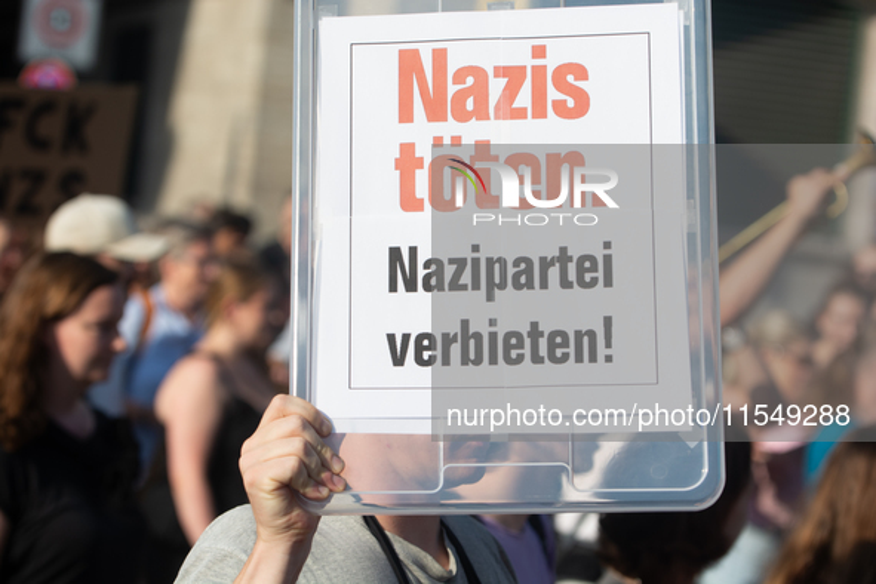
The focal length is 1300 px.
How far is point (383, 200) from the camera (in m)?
1.07
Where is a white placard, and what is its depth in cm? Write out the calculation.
Pixel: (568, 258)
Opposite edges: (429, 430), (547, 9)
Apparent span = sqrt((547 - 429)**2 + (430 - 9)**2) = 437 px
Real span ~ 36.0 cm
Distance = focal length * real span / apparent span = 1300 * 36.0 / 437 = 107.1 cm
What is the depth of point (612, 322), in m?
1.06
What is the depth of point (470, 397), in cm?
105.8
